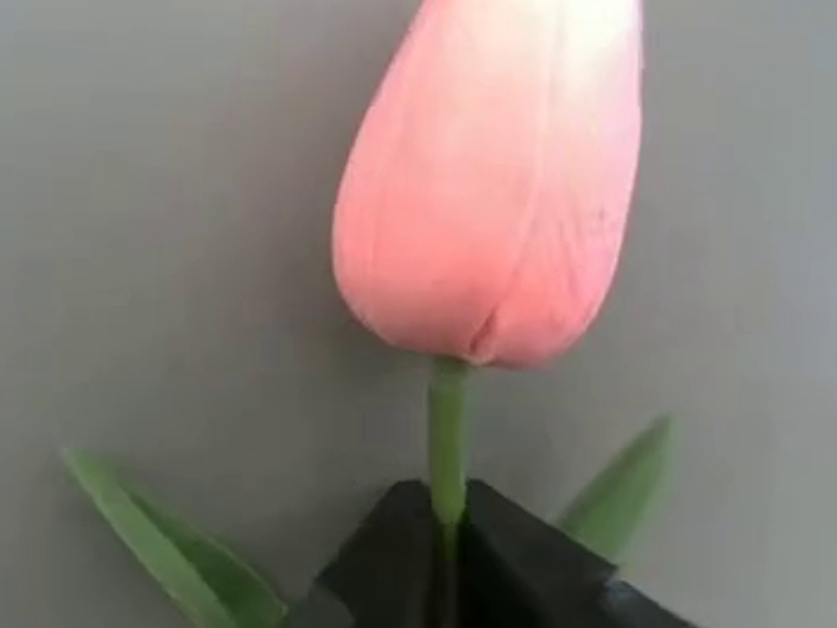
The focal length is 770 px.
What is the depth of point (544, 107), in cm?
7.9
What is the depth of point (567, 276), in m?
0.084
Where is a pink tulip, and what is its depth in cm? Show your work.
Location: (489, 171)
Endpoints: (365, 118), (631, 177)
Size in the image = sqrt((631 - 365)^2 + (177 - 118)^2) = 272 px
Actual size ≈ 3.0 cm
Depth = focal length * actual size / size in the image = 770 * 3.0 / 272 = 8.5 cm
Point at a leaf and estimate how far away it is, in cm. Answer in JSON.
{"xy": [610, 503], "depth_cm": 11.5}
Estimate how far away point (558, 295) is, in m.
0.084
